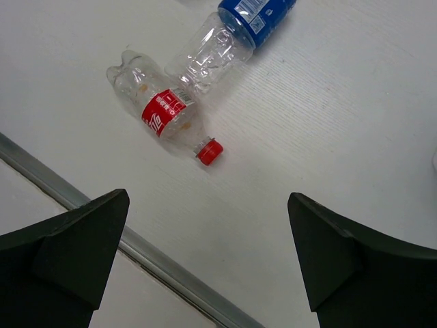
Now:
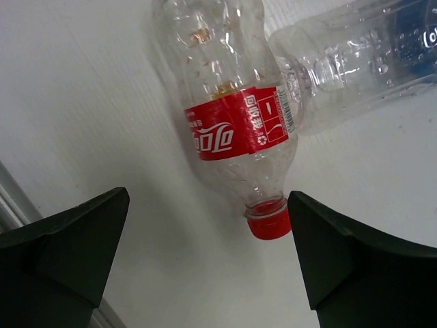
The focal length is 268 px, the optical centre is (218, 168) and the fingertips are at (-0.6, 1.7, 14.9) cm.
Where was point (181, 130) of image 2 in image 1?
[147, 130]
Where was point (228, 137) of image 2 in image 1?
[158, 119]
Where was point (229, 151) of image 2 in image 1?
[162, 124]
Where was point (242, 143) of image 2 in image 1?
[164, 118]
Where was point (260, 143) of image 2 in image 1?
[172, 114]
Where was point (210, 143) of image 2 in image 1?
[154, 126]
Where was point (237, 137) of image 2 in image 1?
[161, 116]
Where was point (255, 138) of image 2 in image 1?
[168, 113]
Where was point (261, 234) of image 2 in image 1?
[206, 161]
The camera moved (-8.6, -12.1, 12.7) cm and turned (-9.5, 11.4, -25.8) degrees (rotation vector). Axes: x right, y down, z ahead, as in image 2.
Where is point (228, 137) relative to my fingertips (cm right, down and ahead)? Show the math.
In image 1: (158, 119)
Lens distortion: small
With the camera's turn undone = (158, 119) rotated by (9.5, -11.4, 25.8) degrees = (137, 31)
Disparity in y = 31 − 137 = -106 px
Pixels from centre = 31 − 168 = -137 px
Depth = (focal length × move down − pixels from centre × move ahead) ÷ disparity = (268 × (-12.1) − (-137) × 12.7) ÷ (-106) = (-3242.8 − (-1739.9)) ÷ (-106) = -1502.9 ÷ (-106) = 14.2 cm
Right of the camera = (x − centre x) × depth ÷ focal length = (228 − 218) × 14.2 ÷ 268 = 0.5 cm
Down from the camera = (y − centre y) × depth ÷ focal length = (137 − 168) × 14.2 ÷ 268 = -1.6 cm
Offset = (right, down, depth) − fingertips = (0.5, -1.6, 14.2) − (-0.6, 1.7, 14.9) = (1.1, -3.3, -0.7) cm
Between the fingers? no
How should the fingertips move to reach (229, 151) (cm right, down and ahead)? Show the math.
In image 1: (162, 124)
Lens distortion: small
With the camera's turn undone = (162, 124) rotated by (9.5, -11.4, 25.8) degrees = (139, 39)
Disparity in y = 39 − 151 = -112 px
Pixels from centre = 39 − 168 = -129 px
Depth = (focal length × move down − pixels from centre × move ahead) ÷ disparity = (268 × (-12.1) − (-129) × 12.7) ÷ (-112) = (-3242.8 − (-1638.3)) ÷ (-112) = -1604.5 ÷ (-112) = 14.3 cm
Right of the camera = (x − centre x) × depth ÷ focal length = (229 − 218) × 14.3 ÷ 268 = 0.6 cm
Down from the camera = (y − centre y) × depth ÷ focal length = (151 − 168) × 14.3 ÷ 268 = -0.9 cm
Offset = (right, down, depth) − fingertips = (0.6, -0.9, 14.3) − (-0.6, 1.7, 14.9) = (1.2, -2.6, -0.6) cm
Between the fingers? no
